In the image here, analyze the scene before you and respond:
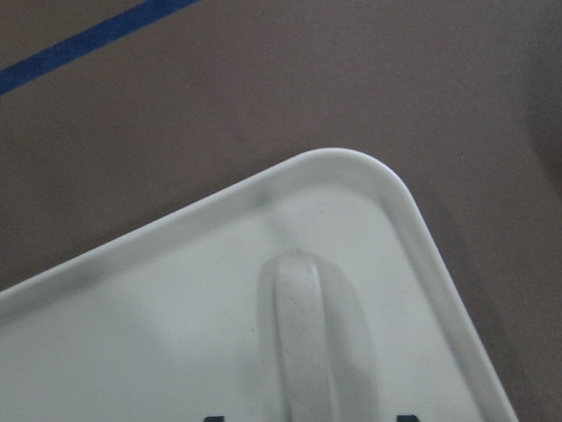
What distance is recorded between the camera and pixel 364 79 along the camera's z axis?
0.171 metres

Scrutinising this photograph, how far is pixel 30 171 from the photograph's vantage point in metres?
0.172

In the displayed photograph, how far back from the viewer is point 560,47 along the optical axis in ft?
0.558

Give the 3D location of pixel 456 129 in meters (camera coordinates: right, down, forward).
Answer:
(0.072, -0.035, 0.169)

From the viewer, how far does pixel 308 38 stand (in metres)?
0.173

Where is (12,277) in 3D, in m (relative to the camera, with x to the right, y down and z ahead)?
(-0.112, 0.027, 0.170)

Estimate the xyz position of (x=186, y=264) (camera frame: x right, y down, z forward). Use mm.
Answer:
(-39, 21, 167)

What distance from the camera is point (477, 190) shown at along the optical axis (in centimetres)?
16.8

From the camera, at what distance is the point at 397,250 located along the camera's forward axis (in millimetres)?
166

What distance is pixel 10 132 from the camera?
17.3 centimetres

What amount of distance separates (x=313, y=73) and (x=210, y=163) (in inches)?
2.26

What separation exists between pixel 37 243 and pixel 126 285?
0.139ft

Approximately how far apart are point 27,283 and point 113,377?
5.0 cm

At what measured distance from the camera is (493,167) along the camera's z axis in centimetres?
16.8

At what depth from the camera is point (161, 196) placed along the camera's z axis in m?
0.171

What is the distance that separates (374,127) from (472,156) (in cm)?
4.2

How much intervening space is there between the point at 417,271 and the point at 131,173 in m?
0.124

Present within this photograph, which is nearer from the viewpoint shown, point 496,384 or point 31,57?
point 496,384

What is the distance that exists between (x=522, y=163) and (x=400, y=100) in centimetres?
5.6
